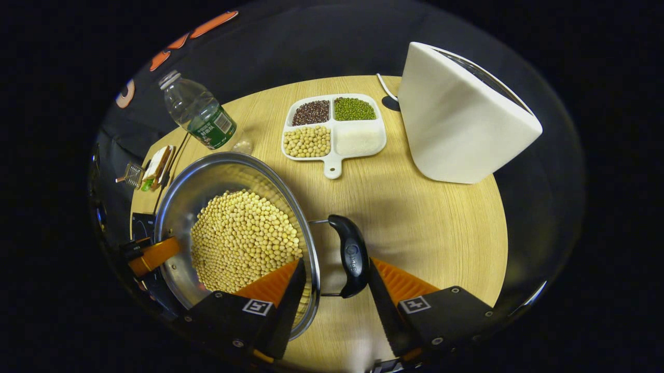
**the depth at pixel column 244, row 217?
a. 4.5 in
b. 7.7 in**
b

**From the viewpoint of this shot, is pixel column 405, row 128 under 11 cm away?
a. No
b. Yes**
a

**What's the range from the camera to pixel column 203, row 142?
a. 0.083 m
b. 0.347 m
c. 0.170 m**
c

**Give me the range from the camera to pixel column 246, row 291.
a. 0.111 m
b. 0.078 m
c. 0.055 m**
b

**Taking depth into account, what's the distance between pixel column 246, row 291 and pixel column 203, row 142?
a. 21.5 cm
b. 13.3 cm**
a

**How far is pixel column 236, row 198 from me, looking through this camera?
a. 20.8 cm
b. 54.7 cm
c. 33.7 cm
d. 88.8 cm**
a

